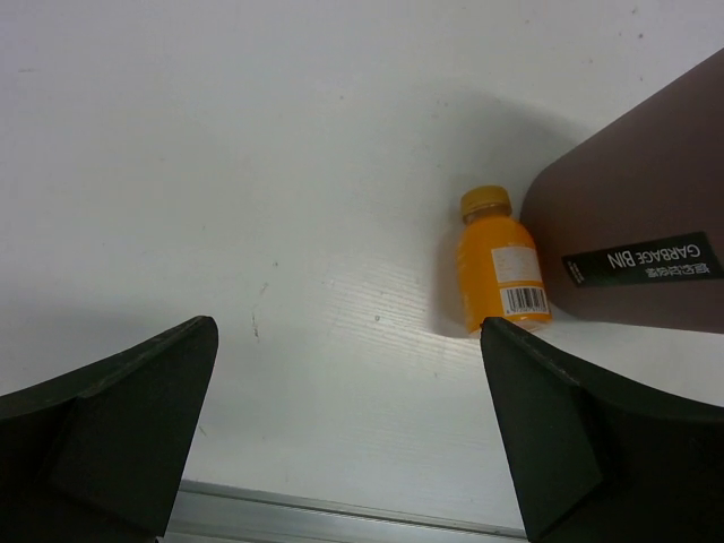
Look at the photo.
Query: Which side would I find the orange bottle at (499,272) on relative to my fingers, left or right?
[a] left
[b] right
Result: b
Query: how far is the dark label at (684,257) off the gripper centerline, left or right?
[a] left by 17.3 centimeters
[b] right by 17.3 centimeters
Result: b
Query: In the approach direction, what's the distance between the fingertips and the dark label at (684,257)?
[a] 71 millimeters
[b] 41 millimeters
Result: a
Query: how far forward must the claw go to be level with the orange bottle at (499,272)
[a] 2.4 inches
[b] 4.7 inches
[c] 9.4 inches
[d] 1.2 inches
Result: b
